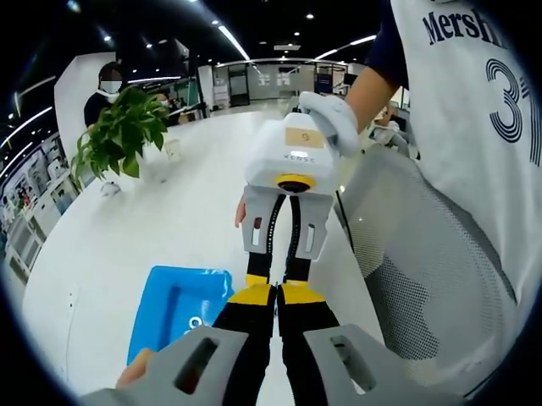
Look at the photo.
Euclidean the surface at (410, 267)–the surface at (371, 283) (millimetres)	76
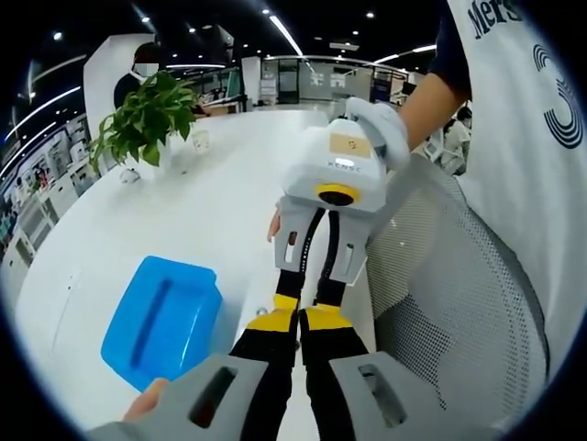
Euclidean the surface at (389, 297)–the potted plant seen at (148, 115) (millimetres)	656
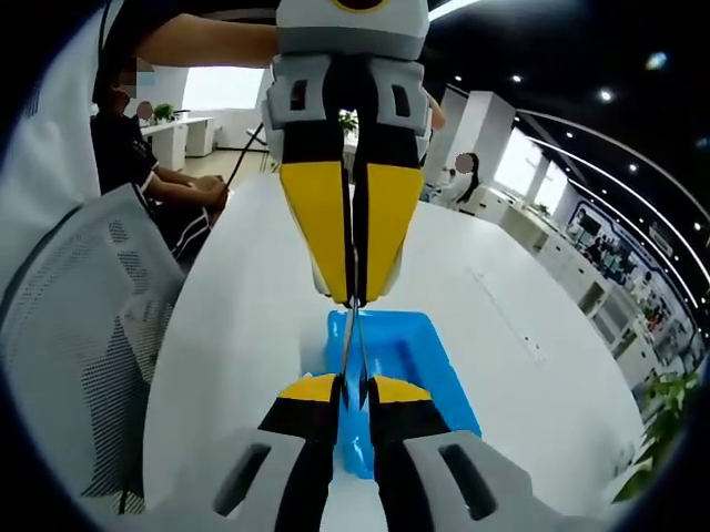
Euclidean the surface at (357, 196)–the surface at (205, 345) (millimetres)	236
